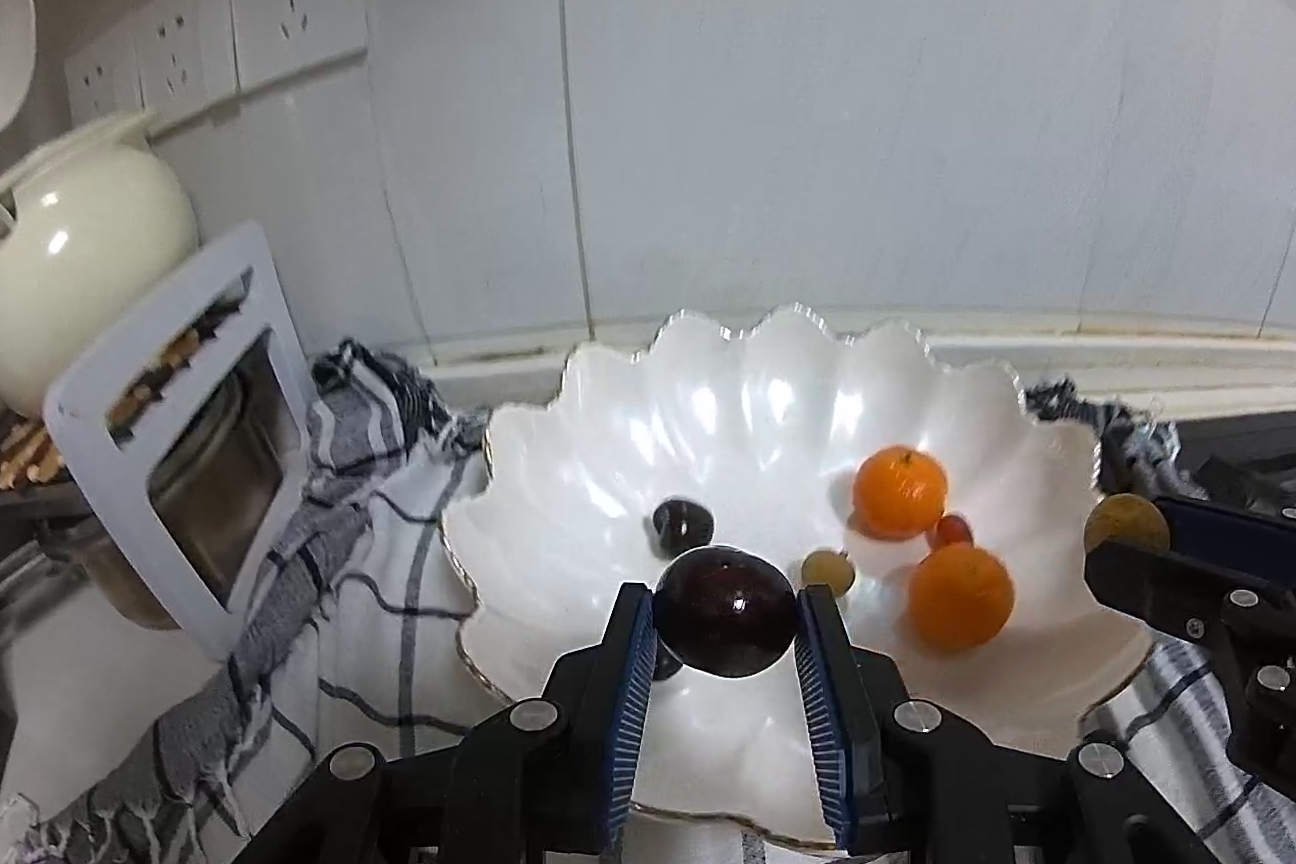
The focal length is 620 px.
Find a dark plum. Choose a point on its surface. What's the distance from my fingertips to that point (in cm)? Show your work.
Where the fingertips would meet: pixel (723, 604), depth ≈ 13.1 cm
Dark plum: pixel (722, 606), depth ≈ 11.1 cm
Forward = object depth − fingertip depth = 11.1 − 13.1 = -2.0 cm
Right of the fingertips ≈ 0.0 cm
Down from the fingertips ≈ -0.5 cm
Straight-line distance = √(forward² + right² + down²) = √((-2.0)² + 0.0² + (-0.5)²) = 2.1 cm
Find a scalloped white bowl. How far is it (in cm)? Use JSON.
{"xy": [761, 426], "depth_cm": 33.8}
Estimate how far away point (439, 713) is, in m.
0.221
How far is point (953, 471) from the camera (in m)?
0.312
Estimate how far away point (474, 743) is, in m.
0.070
